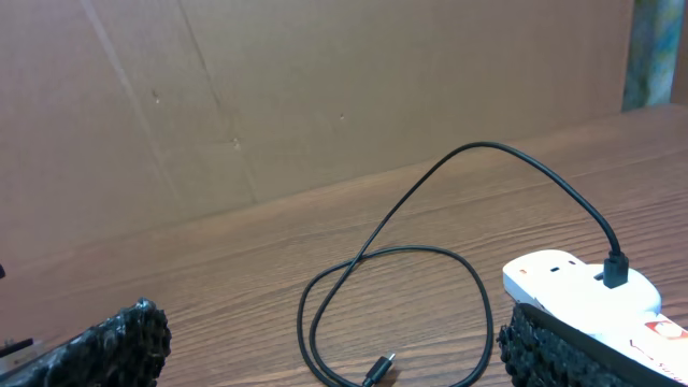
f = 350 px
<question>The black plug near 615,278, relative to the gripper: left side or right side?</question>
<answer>right</answer>
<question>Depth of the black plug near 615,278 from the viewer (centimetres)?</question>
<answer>23.0 cm</answer>
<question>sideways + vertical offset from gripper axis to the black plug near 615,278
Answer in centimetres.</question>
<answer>18.3 cm to the right, then 7.7 cm down</answer>
